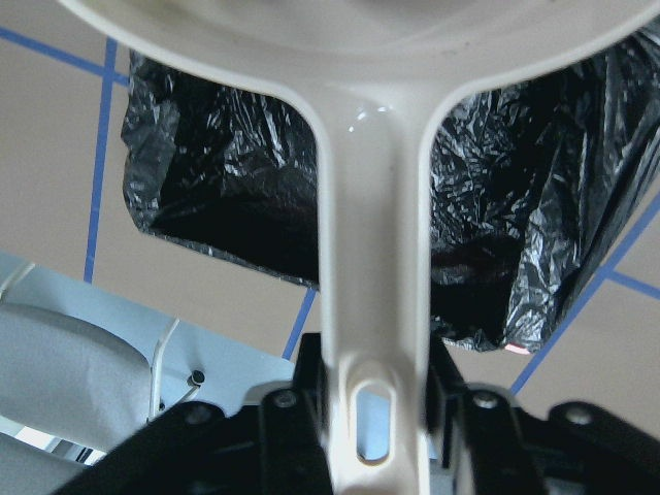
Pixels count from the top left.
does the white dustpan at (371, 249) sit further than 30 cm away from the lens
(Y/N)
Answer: N.
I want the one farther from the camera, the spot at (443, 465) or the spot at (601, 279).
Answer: The spot at (601, 279).
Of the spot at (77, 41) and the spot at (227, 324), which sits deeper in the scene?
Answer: The spot at (227, 324).
